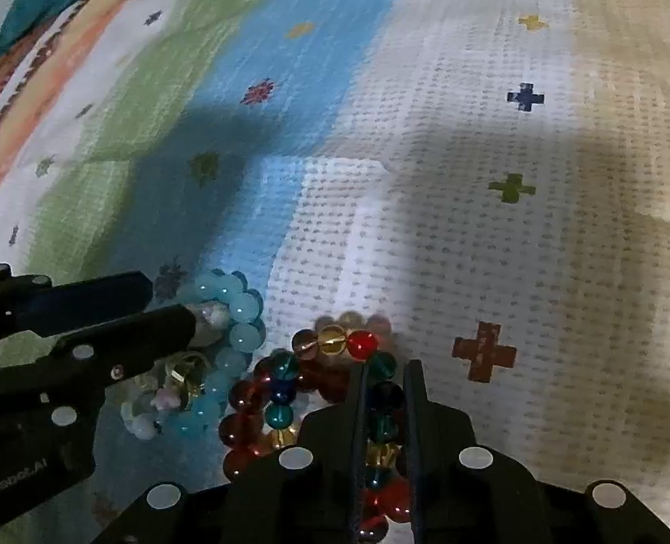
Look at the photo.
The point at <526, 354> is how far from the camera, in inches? About 4.8 in.
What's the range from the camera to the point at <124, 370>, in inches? About 4.7 in.
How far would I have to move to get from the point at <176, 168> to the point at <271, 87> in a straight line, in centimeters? About 6.7 cm.
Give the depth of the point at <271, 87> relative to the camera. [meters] About 0.217 m.
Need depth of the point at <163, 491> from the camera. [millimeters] About 69 mm.
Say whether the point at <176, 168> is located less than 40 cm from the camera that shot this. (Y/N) Y.
